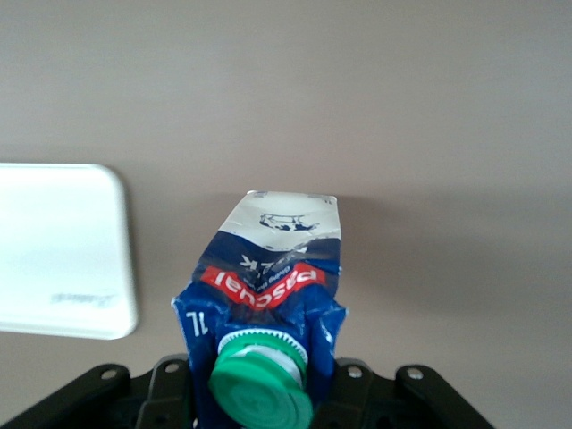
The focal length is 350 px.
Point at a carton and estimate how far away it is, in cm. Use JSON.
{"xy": [268, 277], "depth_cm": 13.9}
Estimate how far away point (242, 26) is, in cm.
33.5
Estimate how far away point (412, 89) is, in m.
0.330
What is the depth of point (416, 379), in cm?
10.0
